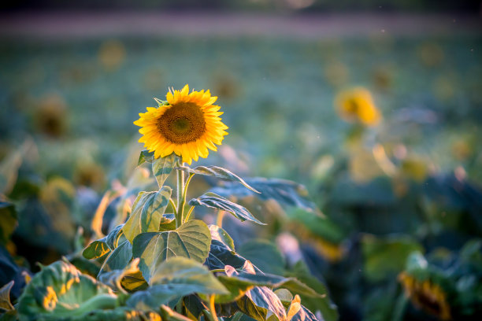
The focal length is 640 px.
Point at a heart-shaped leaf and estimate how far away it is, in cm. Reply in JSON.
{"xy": [216, 174], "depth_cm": 109.3}
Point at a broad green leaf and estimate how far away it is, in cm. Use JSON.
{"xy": [271, 192], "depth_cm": 129.1}
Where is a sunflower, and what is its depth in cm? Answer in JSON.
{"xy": [183, 125], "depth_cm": 113.9}
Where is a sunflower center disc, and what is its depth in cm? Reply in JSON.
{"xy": [182, 123], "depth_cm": 113.7}
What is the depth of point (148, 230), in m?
1.08
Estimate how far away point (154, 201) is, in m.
1.08
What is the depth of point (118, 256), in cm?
111.7
